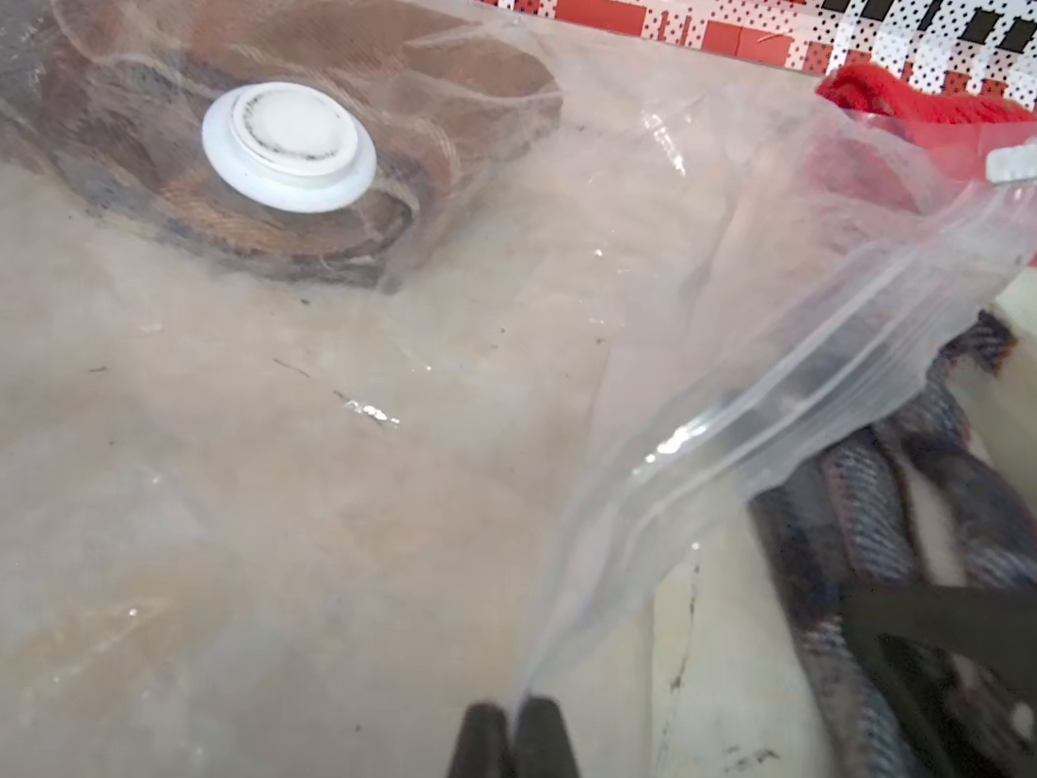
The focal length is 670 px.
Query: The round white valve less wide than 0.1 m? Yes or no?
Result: Yes.
